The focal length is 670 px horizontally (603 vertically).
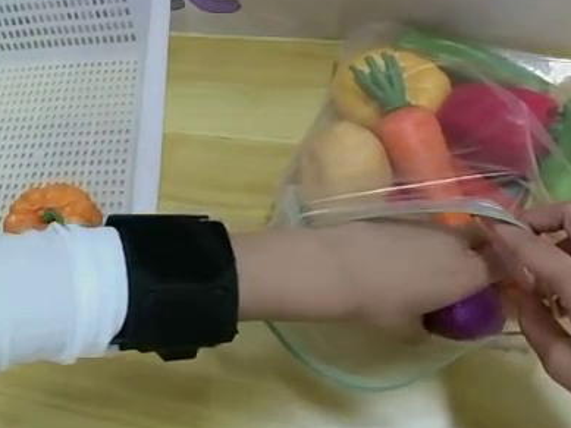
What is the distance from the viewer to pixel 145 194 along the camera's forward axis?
458 mm

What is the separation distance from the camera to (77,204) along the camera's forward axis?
0.50 m

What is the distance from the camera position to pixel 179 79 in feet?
2.11

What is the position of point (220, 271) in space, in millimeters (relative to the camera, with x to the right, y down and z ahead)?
(-30, 29, 312)

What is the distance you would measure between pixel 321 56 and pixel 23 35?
11.68 inches

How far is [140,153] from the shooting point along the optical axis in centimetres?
47.0

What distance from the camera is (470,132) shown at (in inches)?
18.69

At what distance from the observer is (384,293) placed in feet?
1.18

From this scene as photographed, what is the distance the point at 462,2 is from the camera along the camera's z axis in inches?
22.32

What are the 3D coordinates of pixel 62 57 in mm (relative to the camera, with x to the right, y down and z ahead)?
(-221, -171, 636)

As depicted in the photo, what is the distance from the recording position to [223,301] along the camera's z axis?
31.2cm

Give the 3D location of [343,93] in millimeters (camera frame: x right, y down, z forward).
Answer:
(48, -109, 563)

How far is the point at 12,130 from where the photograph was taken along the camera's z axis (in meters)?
0.60
